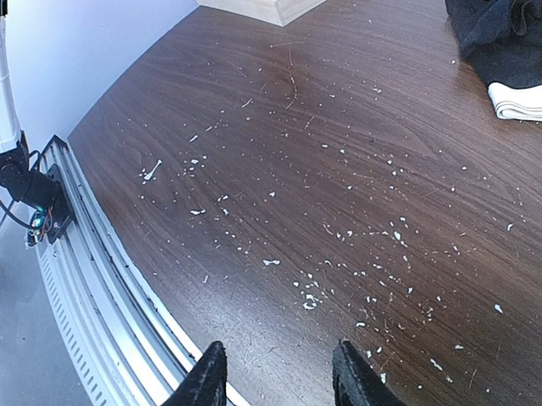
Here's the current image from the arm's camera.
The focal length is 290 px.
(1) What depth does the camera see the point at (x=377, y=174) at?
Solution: about 9.7 in
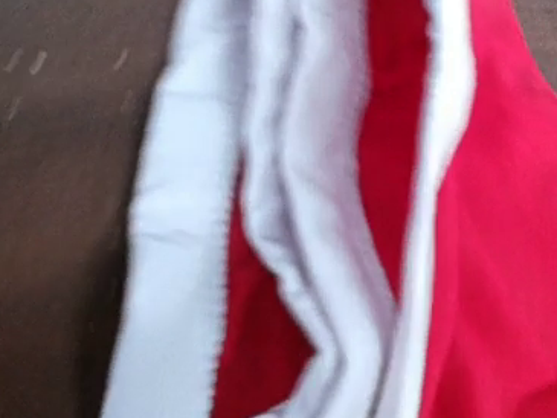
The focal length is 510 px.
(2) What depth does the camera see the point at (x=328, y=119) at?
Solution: about 4.3 in
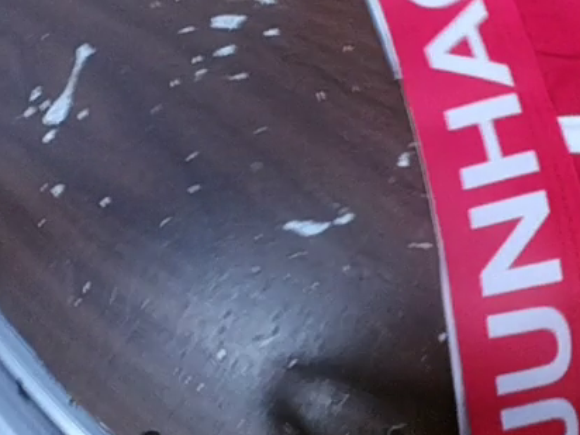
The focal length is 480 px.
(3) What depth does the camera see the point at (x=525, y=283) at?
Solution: about 4.0 in
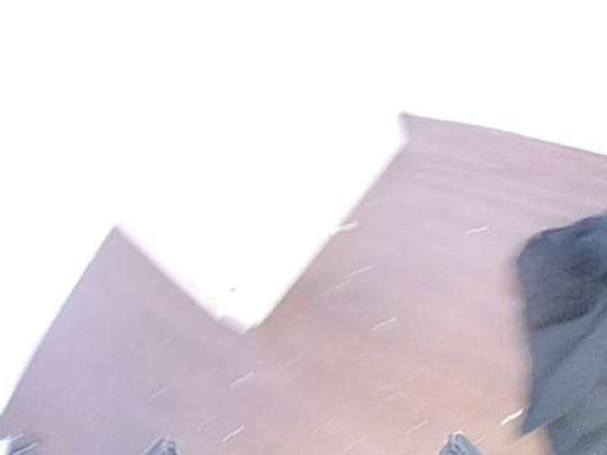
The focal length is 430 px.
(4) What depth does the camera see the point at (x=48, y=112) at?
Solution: about 20.6 in
